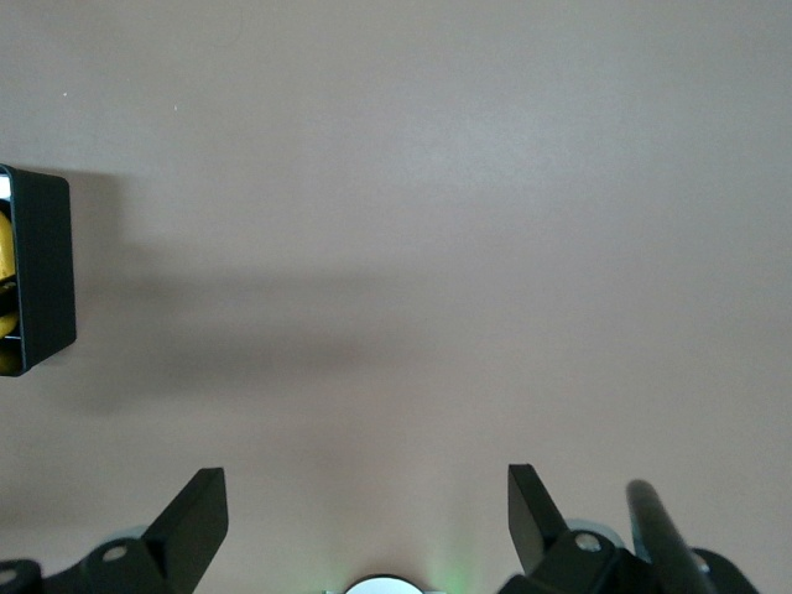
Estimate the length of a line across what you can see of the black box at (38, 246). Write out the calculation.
True span ≈ 22.3 cm
Edges: (38, 173), (38, 363)
Span in pixels = 363 − 173 = 190 px
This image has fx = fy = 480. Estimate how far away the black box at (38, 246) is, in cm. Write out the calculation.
Depth = focal length × true span / span in pixels = 480 × 22.3 / 190 = 56.3 cm
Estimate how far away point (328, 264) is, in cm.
62.4
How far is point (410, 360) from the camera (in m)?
0.65
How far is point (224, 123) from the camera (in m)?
0.59
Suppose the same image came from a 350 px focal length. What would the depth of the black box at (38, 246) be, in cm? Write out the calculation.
Depth = focal length × true span / span in pixels = 350 × 22.3 / 190 = 41.1 cm
